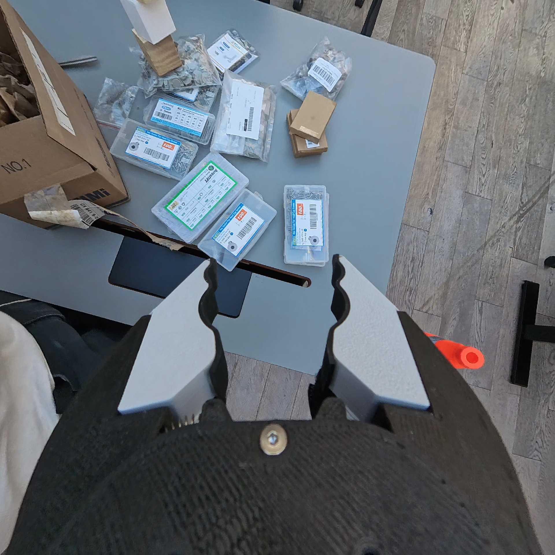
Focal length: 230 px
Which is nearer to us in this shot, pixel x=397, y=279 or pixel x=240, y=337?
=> Pixel x=240, y=337
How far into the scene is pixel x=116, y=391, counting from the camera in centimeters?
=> Approx. 6 cm
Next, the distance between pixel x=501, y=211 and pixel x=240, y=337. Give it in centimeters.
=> Approx. 172 cm
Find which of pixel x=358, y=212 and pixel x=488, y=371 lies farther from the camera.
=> Pixel x=488, y=371
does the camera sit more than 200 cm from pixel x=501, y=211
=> No
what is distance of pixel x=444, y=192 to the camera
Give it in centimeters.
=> Approx. 134 cm
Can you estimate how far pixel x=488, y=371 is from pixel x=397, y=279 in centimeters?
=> Approx. 68 cm
